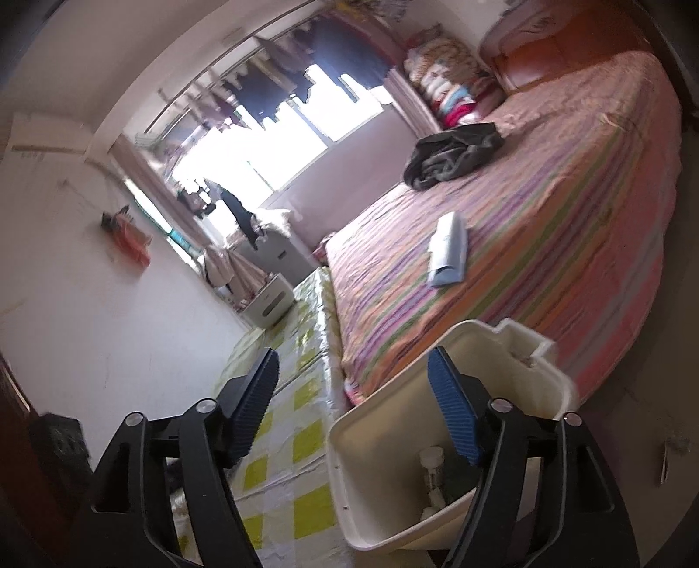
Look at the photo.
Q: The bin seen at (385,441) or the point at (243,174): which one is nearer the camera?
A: The bin seen at (385,441).
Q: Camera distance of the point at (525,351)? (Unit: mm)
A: 198 mm.
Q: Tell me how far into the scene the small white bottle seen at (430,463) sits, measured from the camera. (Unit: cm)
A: 28 cm.
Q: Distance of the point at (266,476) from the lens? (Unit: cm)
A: 29 cm.
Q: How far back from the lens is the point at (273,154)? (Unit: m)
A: 2.53 m.
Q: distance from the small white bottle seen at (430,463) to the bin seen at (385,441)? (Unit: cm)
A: 7 cm.
